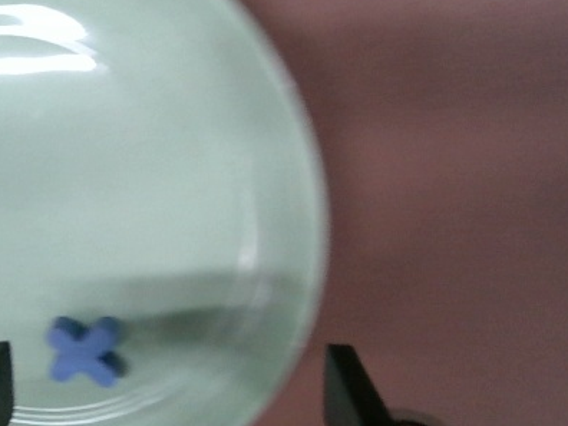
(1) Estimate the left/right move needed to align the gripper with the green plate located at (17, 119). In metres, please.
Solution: Looks like 0.050m left.
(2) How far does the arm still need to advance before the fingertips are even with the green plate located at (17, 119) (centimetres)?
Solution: Close to 2.4cm.
